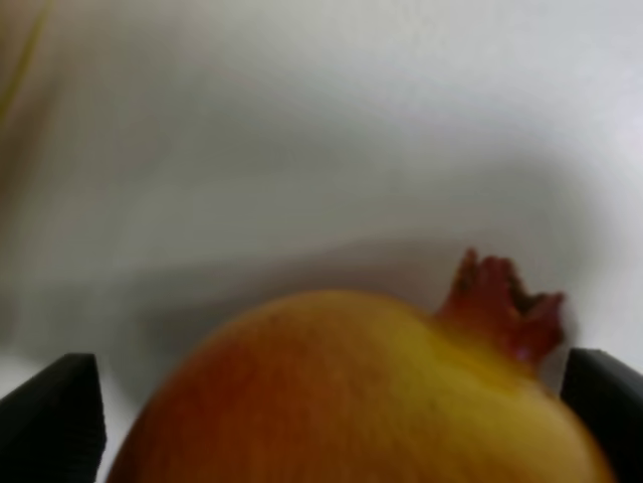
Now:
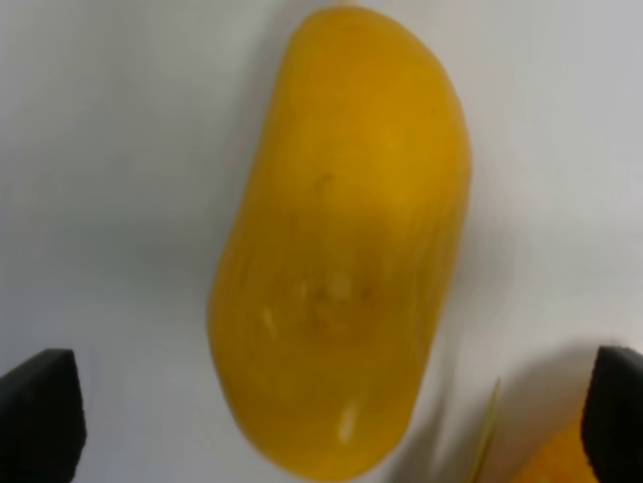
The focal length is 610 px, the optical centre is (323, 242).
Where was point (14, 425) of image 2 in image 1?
on the gripper
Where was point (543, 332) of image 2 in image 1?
out of view
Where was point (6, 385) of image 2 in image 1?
on the gripper
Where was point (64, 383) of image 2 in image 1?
on the gripper
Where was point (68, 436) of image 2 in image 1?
on the gripper
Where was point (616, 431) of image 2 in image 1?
on the gripper
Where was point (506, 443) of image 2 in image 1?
out of view
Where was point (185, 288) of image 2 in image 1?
out of view
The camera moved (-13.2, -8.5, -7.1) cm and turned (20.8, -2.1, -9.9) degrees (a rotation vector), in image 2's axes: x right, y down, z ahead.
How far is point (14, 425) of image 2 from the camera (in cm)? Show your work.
In image 1: it moves with the camera, so can't triangulate
Estimated depth ≈ 9.5 cm
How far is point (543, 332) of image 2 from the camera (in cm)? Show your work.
In image 1: out of view, so can't triangulate
Estimated depth ≈ 18.7 cm
